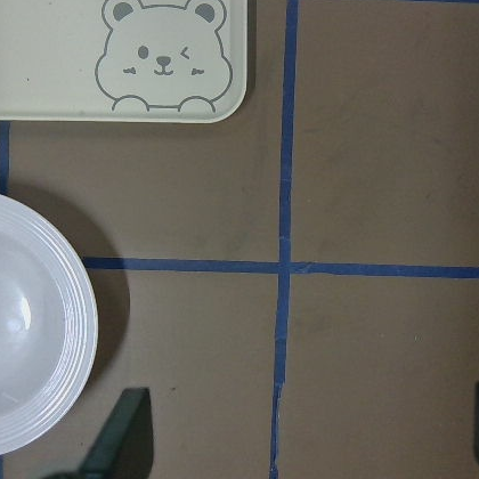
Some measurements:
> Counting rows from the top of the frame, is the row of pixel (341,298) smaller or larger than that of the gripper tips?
smaller
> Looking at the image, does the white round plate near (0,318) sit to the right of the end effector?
no
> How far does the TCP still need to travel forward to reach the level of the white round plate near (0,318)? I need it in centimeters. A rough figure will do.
28 centimeters
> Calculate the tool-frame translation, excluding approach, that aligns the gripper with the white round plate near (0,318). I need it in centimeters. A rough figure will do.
24 centimeters left / 6 centimeters down
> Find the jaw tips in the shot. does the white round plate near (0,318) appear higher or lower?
higher
